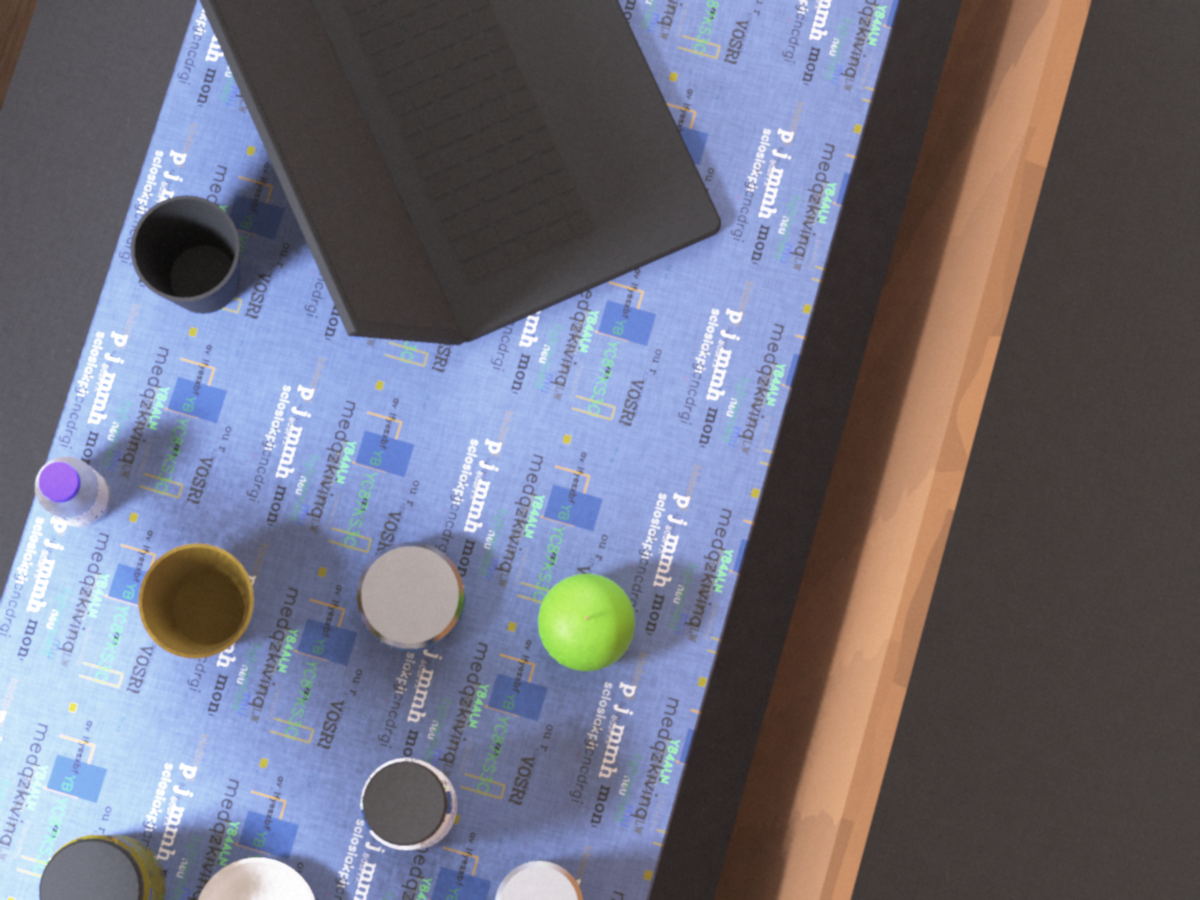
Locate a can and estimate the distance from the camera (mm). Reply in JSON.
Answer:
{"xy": [411, 596], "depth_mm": 1999}

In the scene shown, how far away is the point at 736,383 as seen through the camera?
2.065 metres

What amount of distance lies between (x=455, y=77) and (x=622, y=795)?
1.975ft

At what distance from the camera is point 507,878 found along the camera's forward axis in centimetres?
188.3

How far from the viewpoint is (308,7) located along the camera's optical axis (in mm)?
2078

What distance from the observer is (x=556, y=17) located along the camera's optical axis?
2098 millimetres

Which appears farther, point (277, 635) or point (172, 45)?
point (172, 45)

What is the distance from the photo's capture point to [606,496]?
80.68 inches

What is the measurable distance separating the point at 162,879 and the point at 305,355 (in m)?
0.433

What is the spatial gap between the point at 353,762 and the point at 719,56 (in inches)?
25.74

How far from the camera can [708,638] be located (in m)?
2.033

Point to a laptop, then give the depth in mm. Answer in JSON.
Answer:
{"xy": [463, 153], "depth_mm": 2078}

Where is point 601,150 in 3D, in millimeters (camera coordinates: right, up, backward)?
(1, 246, -2081)

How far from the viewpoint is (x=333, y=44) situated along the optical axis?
6.863 feet

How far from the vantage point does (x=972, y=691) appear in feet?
9.191

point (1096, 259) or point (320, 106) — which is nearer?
point (320, 106)

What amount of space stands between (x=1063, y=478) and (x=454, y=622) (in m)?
1.058

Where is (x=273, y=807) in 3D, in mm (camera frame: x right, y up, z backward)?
(-259, -283, -2007)

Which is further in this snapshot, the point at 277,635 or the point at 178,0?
the point at 178,0
